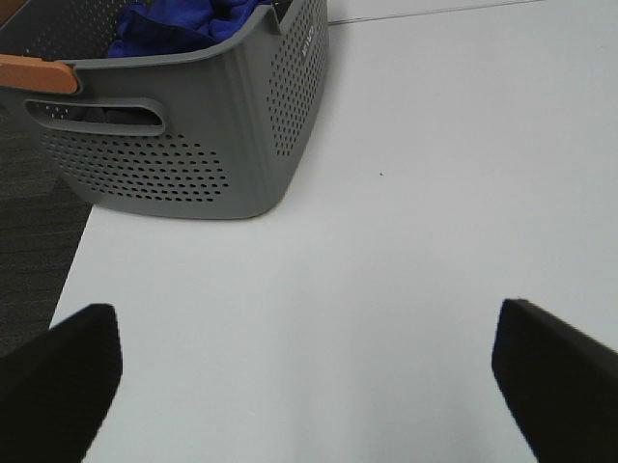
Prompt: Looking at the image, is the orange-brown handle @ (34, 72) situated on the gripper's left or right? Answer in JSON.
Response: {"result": "left"}

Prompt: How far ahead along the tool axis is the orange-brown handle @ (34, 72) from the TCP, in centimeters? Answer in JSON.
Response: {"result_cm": 25.4}

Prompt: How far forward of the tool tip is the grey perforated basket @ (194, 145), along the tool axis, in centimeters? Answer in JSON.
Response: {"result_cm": 28.1}

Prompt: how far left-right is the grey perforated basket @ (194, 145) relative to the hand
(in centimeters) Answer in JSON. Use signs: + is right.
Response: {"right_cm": -8.8}

